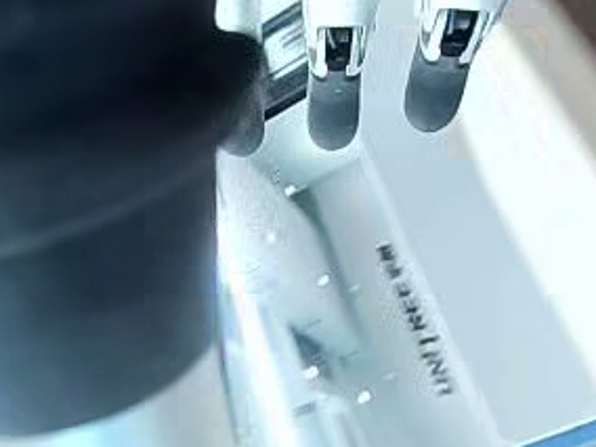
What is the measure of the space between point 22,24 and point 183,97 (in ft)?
0.047

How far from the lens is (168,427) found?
2.78 inches

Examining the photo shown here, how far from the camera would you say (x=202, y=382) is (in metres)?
0.072

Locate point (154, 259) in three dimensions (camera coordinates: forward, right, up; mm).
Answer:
(56, -13, -3)

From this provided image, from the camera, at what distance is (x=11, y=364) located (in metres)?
0.059

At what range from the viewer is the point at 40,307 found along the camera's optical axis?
53 millimetres

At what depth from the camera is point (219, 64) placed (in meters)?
0.059

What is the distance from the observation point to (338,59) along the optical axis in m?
0.180

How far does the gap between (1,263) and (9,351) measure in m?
0.012

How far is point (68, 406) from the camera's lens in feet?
0.211

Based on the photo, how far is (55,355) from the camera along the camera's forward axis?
0.191 feet

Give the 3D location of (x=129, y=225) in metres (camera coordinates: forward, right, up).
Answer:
(0.053, -0.014, 0.000)

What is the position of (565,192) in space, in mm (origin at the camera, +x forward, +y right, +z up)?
(264, 107, 12)

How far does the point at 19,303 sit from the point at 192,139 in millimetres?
20

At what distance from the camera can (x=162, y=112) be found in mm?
52
